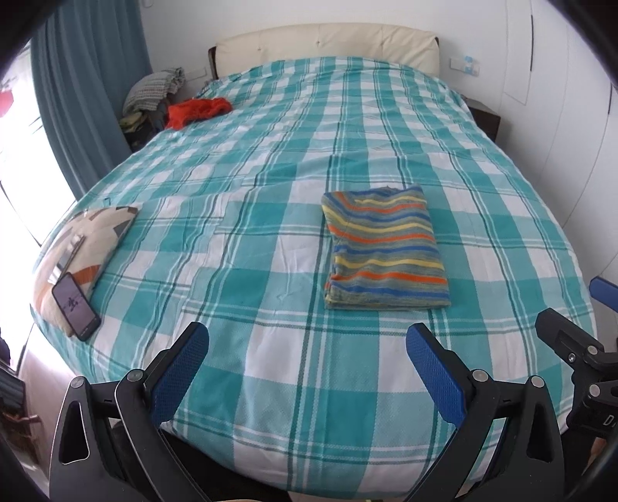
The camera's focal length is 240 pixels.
- Which of pixel (207, 390) and the teal checked bedspread seen at (270, 216) is at the front, depth-wise? Tell me briefly.
- Closer: pixel (207, 390)
- Depth reading at the crumpled red garment? Answer in centimeters. Answer in a sentence.
- I'd estimate 105.4 centimetres.
- How far does the camera sit from the striped garment seen at (384, 249)? Answer in centimeters. Answer in a sentence.
- The camera is 36.7 centimetres from the striped garment seen at (384, 249).
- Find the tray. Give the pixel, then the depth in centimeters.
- I can't tell, because I don't see any tray.
- Compute the depth of pixel (337, 225) in camera coordinates. Answer in centimeters. Tell me briefly.
- Approximately 40.3 centimetres.
